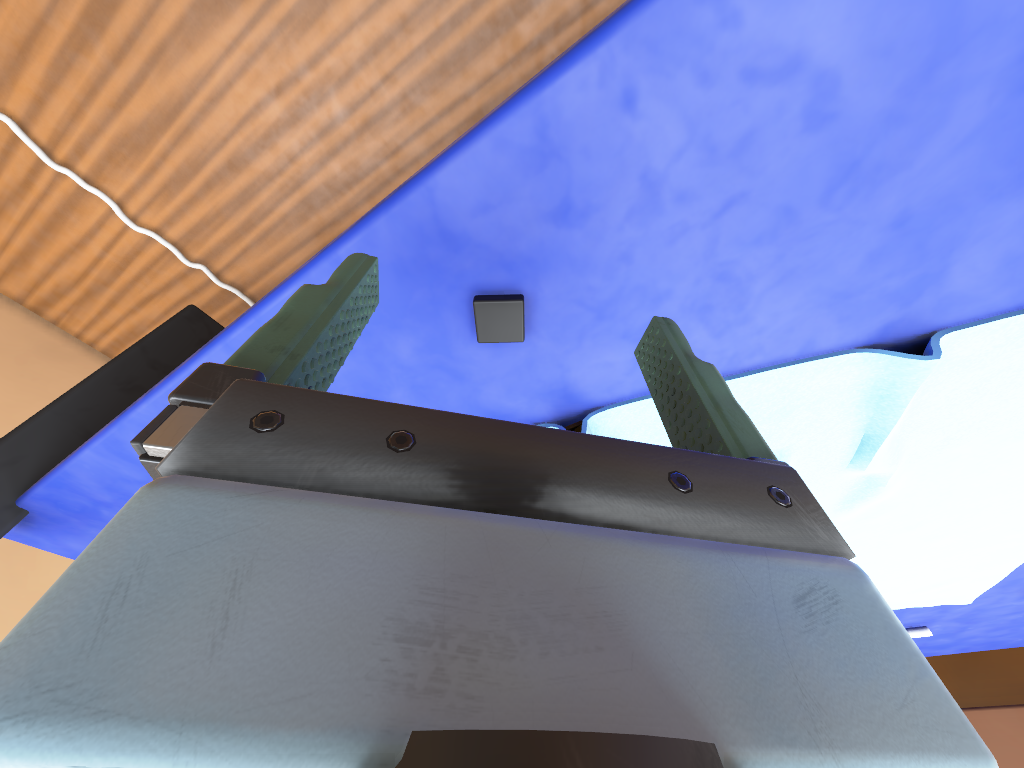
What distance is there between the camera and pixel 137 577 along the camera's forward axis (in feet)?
0.126

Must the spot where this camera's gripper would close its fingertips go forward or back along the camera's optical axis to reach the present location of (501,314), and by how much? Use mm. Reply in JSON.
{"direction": "forward", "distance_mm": 100}

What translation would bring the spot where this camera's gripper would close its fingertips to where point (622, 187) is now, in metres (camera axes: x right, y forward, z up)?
(0.061, 0.057, 0.081)

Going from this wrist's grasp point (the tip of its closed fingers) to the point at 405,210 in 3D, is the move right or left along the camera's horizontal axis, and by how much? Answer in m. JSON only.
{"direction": "left", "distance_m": 0.066}

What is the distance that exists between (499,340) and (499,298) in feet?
0.106

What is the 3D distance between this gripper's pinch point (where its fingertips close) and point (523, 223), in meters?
0.097

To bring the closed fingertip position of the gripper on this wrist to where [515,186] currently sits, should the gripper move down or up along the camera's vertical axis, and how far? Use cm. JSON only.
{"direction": "up", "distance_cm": 8.2}

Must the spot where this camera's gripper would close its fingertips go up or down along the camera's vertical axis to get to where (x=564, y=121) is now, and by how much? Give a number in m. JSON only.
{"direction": "up", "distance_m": 0.104}

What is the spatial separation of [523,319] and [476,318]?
0.107ft

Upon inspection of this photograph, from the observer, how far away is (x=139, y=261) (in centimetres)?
104.0

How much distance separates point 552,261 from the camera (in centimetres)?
23.5

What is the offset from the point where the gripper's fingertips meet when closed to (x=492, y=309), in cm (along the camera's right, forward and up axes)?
(-1.6, 9.8, 2.0)

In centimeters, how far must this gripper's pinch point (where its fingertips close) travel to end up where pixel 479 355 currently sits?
13.9

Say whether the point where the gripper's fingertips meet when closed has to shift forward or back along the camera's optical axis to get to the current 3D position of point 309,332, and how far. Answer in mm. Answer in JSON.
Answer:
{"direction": "back", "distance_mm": 54}

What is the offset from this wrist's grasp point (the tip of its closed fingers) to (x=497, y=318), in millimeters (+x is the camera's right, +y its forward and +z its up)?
(-12, 102, 15)

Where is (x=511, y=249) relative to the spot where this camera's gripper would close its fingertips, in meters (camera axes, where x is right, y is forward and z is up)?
(-0.003, 0.081, 0.055)

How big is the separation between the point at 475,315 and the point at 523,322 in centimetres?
3.4

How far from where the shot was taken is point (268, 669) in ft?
0.116

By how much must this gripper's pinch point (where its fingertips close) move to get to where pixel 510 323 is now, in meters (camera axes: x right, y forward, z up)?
(-0.003, 0.105, 0.011)

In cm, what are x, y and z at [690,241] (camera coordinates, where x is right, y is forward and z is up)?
(11.1, 22.6, 8.9)
